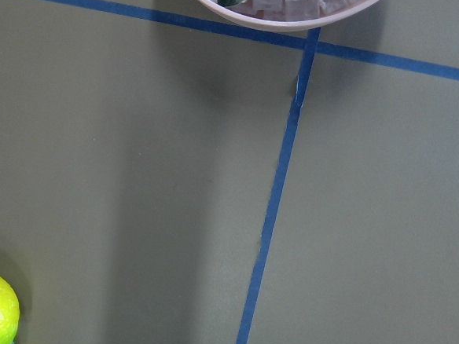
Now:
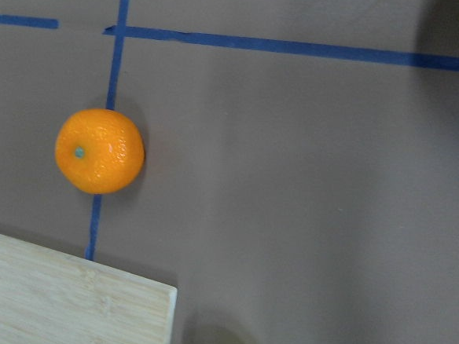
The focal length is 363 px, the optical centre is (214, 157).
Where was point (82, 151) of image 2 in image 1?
out of view
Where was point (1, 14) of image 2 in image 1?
out of view
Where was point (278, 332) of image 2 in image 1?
[43, 250]
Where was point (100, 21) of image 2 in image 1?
out of view
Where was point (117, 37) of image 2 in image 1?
out of view
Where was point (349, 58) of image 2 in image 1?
[102, 9]
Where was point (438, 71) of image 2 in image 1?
[168, 25]
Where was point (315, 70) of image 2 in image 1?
[75, 17]
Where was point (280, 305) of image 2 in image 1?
[44, 226]
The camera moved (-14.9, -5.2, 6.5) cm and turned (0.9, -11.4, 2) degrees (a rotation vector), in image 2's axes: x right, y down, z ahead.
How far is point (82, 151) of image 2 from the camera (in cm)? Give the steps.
Same point in image 1: out of view, so can't triangulate
Depth by eye ≈ 30.2 cm
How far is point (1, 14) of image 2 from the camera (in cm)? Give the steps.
Same point in image 1: out of view, so can't triangulate
Depth by eye ≈ 38.9 cm
